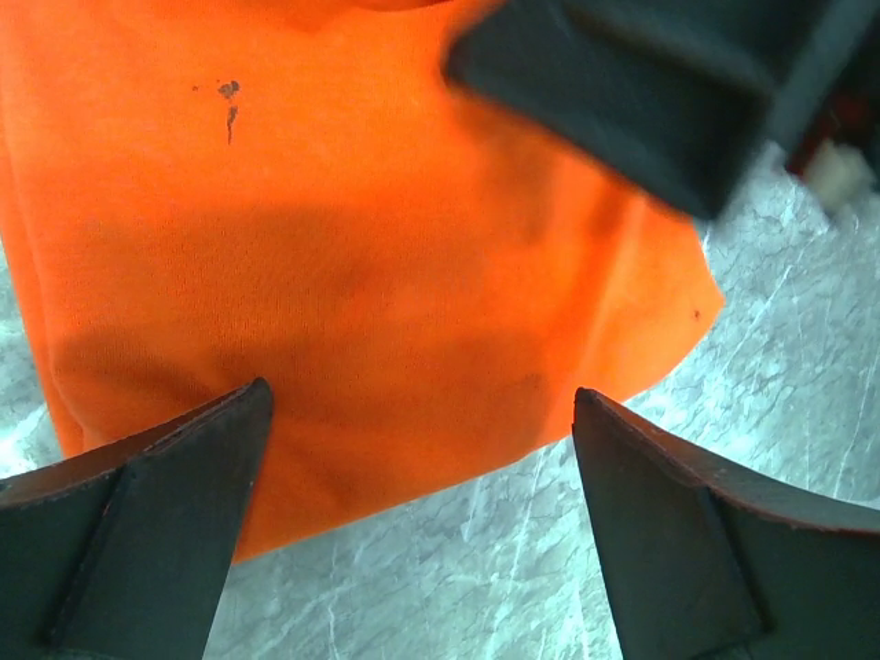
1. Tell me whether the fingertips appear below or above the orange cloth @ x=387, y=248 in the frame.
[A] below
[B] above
A
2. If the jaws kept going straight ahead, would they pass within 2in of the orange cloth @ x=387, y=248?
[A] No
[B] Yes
B
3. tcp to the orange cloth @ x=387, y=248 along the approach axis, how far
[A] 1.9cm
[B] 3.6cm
B
